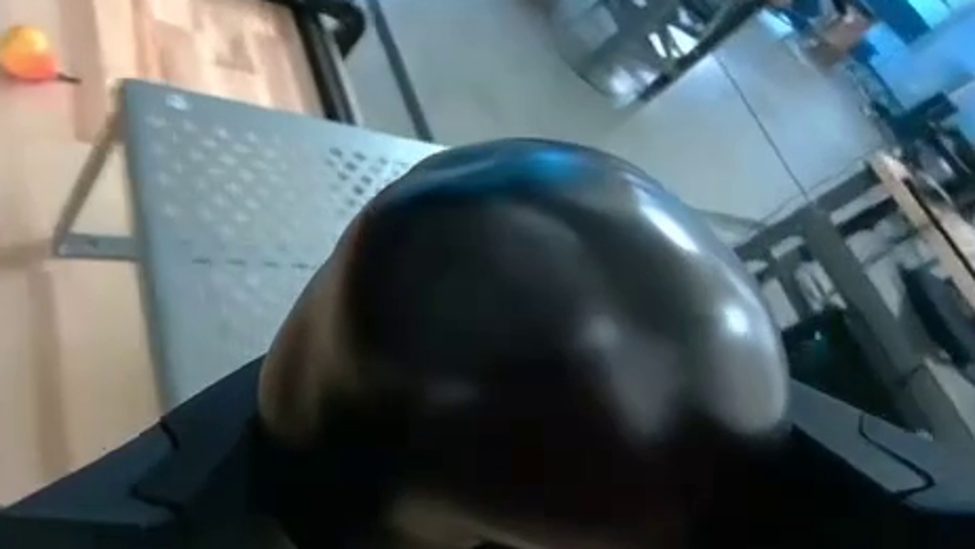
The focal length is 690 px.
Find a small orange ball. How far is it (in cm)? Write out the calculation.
Pixel: (24, 53)
Opposite edges: (36, 82), (38, 29)
Apparent span = √((38 - 36)² + (82 - 29)²) = 53 px
Actual span ≈ 3.2 cm
Distance from the camera = focal length · actual span / apparent span = 690 · 3.2 / 53 = 41.7 cm
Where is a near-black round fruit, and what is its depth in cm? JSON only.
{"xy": [528, 360], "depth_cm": 6.8}
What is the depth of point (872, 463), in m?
0.06
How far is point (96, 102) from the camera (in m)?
0.46
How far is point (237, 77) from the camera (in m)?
0.56
